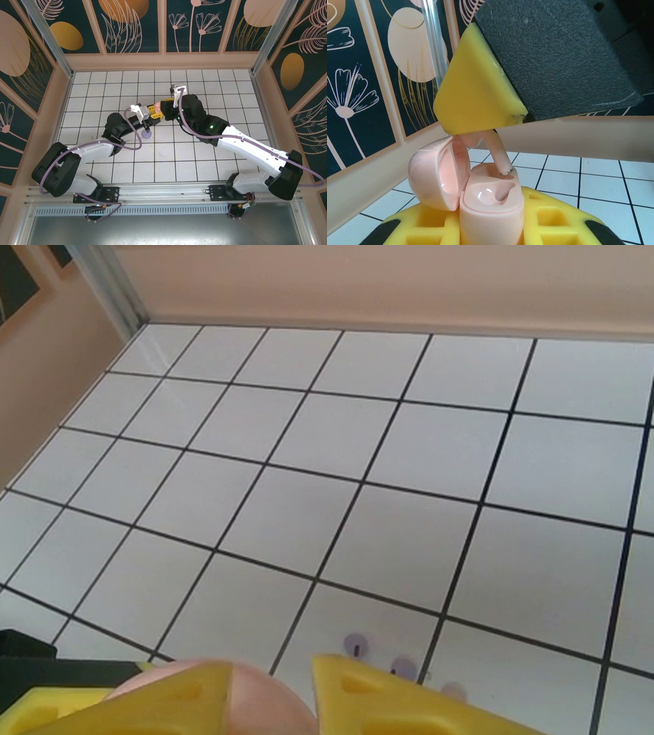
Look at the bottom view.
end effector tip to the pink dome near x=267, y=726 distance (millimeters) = 6
